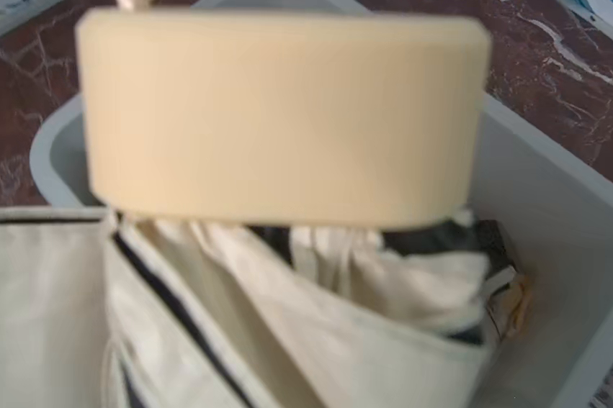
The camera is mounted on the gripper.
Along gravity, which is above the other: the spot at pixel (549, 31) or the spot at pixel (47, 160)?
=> the spot at pixel (47, 160)
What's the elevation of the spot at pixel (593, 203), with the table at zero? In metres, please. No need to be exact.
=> 0.14 m
